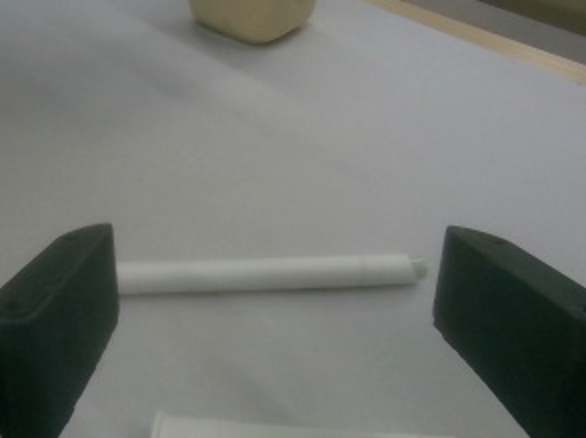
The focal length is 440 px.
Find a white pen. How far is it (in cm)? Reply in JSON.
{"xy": [265, 273], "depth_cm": 18.2}
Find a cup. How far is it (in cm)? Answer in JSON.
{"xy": [251, 3], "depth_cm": 30.4}
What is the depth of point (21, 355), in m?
0.061
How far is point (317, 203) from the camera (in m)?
0.218
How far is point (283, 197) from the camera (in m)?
0.220
